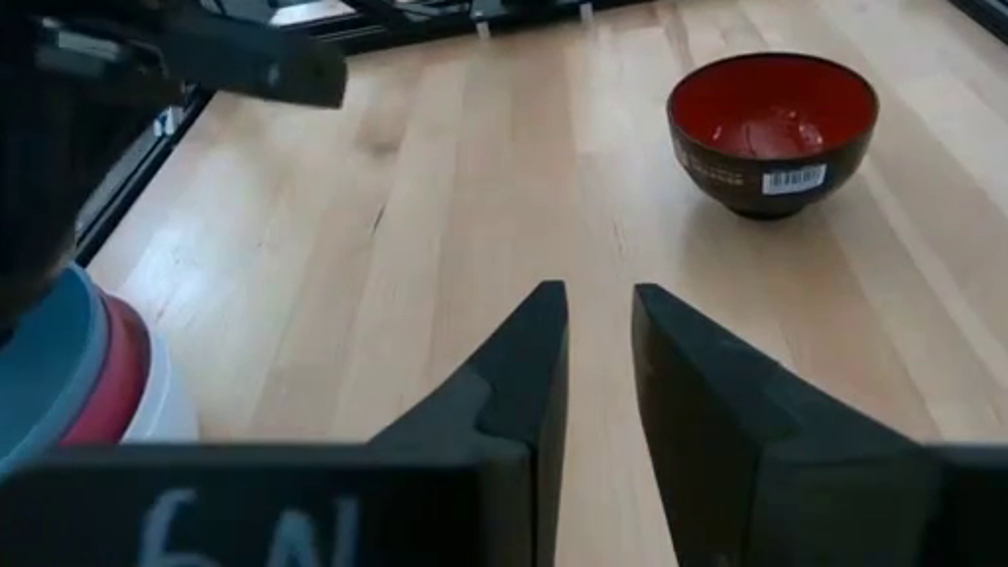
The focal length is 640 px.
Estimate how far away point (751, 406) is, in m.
0.065
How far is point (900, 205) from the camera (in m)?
0.376
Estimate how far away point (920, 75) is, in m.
0.476
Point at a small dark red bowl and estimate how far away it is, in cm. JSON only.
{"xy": [772, 113], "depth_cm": 40.4}
